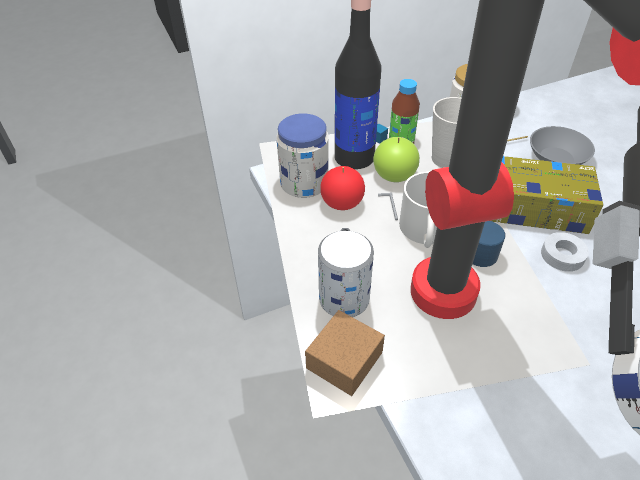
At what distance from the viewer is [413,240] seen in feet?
2.85

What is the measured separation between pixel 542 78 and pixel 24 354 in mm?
1902

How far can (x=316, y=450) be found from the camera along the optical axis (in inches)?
62.10

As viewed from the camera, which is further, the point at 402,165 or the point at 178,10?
the point at 178,10

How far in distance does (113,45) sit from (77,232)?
1599mm

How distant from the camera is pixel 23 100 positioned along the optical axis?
287.4 cm

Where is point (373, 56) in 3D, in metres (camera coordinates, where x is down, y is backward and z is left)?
(-0.291, -0.857, -0.085)

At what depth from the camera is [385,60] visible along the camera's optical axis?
4.548 feet

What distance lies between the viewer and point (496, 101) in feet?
1.75

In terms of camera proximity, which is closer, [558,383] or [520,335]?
[558,383]

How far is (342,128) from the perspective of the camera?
942mm

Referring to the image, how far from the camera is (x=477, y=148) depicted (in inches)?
22.67

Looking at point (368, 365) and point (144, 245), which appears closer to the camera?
point (368, 365)

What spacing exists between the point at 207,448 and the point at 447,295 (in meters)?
1.11

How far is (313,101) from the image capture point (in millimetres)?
1380

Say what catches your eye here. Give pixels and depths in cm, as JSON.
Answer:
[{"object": "jar", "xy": [302, 154], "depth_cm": 86.8}, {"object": "box", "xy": [344, 352], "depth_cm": 68.2}]

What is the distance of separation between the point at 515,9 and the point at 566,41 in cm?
133.0

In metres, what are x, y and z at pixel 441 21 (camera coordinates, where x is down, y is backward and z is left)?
(-0.556, -1.375, -0.309)
